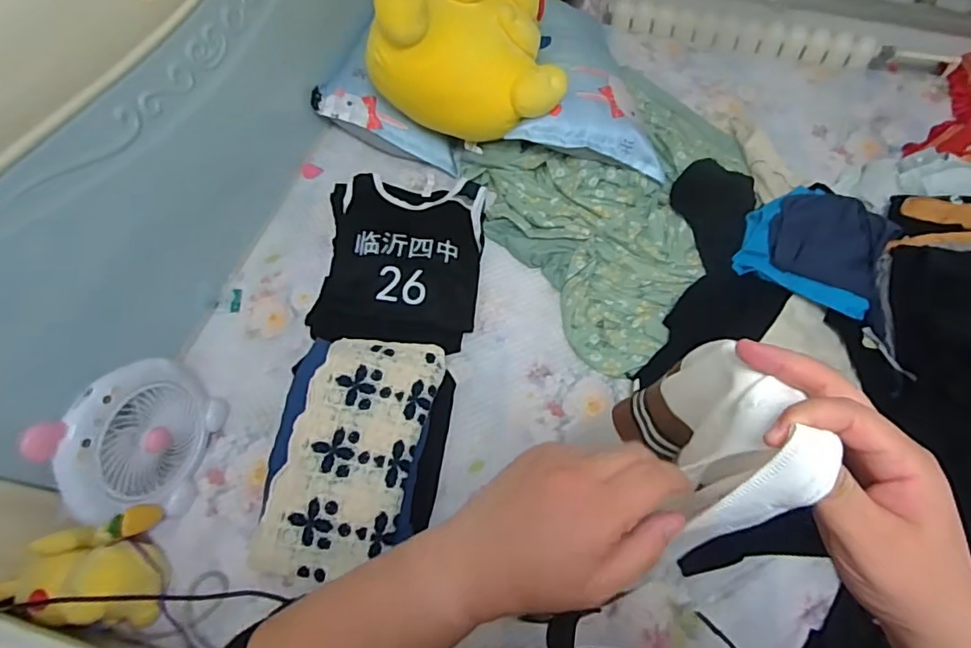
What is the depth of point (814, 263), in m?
1.21
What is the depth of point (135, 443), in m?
0.89
